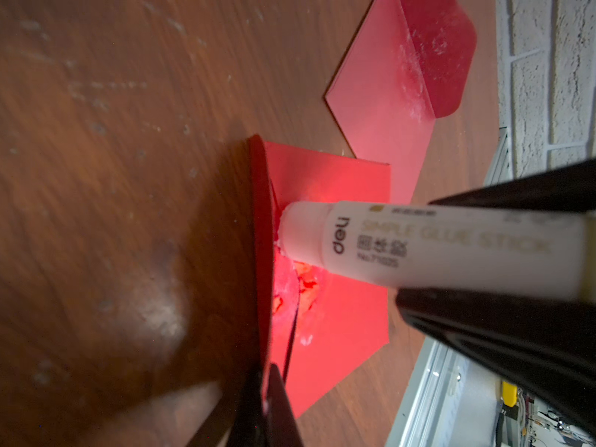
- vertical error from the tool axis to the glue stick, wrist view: up by 6 cm
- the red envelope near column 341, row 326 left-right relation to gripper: right
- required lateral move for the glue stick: right
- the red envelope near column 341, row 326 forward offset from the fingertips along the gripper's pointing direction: 3 cm
